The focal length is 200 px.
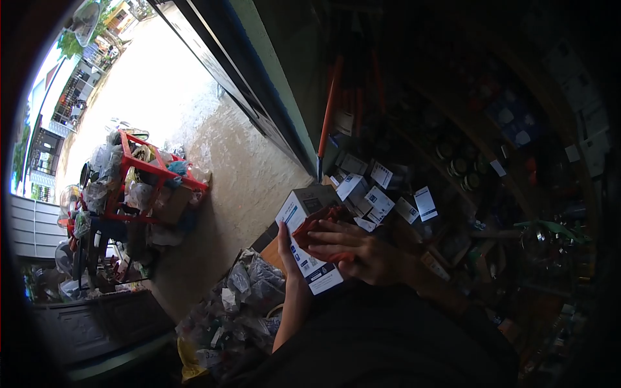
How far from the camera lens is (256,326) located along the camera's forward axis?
1.172 m

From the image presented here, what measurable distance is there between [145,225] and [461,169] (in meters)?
2.299

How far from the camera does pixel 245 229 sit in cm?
151.5

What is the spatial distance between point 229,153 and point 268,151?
0.375 m

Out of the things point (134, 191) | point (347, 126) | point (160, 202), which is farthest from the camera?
point (160, 202)

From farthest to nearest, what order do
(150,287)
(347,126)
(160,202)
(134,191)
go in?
(150,287) > (160,202) > (134,191) > (347,126)

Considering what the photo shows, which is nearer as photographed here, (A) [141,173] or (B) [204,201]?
(A) [141,173]

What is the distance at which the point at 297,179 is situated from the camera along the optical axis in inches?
59.08

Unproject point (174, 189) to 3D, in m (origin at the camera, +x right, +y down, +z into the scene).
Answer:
(-1.032, -0.058, 1.194)

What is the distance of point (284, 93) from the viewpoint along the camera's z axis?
47.0 centimetres

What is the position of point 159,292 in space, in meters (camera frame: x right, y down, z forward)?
(-1.717, 1.051, 1.497)

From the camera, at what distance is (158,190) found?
1076 millimetres

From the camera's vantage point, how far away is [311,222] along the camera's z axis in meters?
0.315

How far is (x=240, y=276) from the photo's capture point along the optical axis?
119.6cm

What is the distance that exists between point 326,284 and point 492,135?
69.2cm

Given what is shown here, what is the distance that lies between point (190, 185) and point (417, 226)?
167.4 centimetres

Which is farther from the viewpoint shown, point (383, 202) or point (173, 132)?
point (173, 132)

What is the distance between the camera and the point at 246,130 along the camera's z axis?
5.383 feet

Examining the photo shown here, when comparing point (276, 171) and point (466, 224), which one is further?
point (276, 171)

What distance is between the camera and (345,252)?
273 mm

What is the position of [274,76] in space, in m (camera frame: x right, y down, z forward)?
(-0.095, -0.291, 0.407)

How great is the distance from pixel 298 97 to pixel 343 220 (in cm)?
34.5

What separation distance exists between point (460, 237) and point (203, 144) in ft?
7.352
